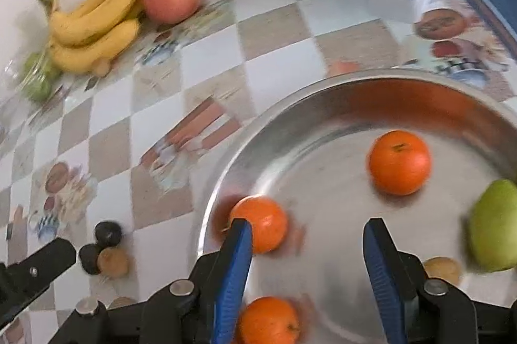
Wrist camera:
Would a 7.6 cm slot accommodate the orange near 398,156 widthwise? Return JSON. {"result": true}
distance the orange near 398,156 and the green pear-shaped fruit near 500,216
Give it in centimeters. Return JSON. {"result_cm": 7.0}
